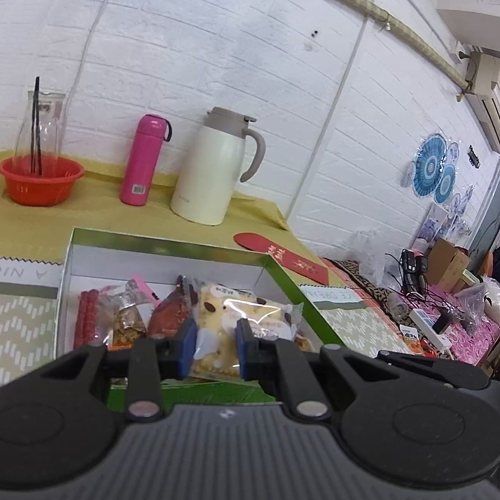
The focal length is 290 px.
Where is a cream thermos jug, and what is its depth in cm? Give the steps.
Pixel: (213, 169)
Opposite edges: (192, 222), (245, 115)
Apparent size = √((245 − 192)² + (222 − 115)²) = 119 px
Actual size ≈ 26.5 cm
Distance from the camera = focal length × actual size ÷ apparent size = 290 × 26.5 ÷ 119 = 64.6 cm
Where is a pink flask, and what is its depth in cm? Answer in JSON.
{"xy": [142, 162], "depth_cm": 56.6}
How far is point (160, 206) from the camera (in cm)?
65.7
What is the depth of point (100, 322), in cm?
23.8
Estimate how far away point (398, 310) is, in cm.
81.2
